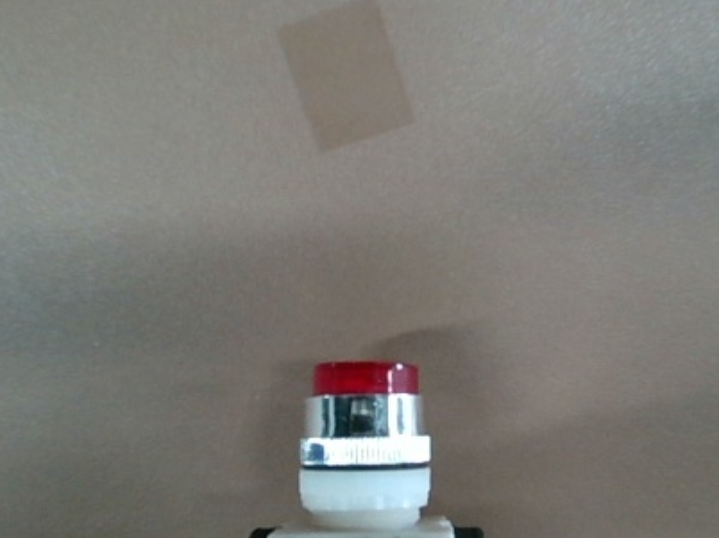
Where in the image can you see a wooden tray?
There isn't a wooden tray in this view.
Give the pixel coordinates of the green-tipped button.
I don't see a green-tipped button.
